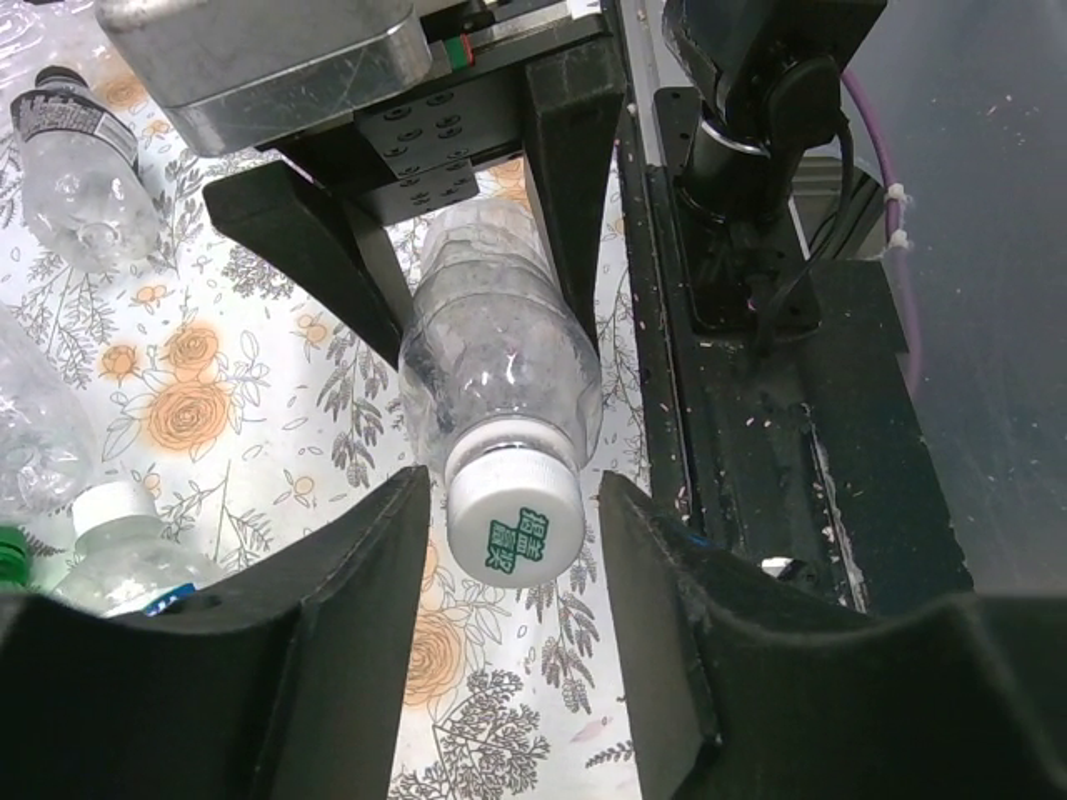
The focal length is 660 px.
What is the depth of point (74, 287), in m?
0.37
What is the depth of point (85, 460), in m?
0.28
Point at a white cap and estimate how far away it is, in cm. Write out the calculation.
Position in the image: (517, 512)
Edge pixels: (515, 449), (515, 587)
Size in the image = 587 - 449 = 138 px
Actual size: about 3.0 cm
Distance = focal length * actual size / size in the image = 660 * 3.0 / 138 = 14.3 cm
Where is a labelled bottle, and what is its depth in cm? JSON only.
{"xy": [87, 207], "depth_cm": 34.0}
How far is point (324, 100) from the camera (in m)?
0.10
